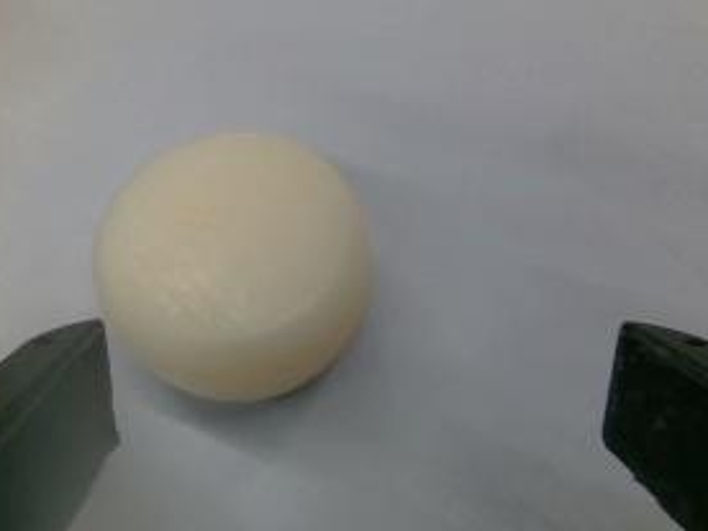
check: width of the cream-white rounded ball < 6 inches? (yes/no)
yes

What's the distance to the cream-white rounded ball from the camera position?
around 4.9 inches

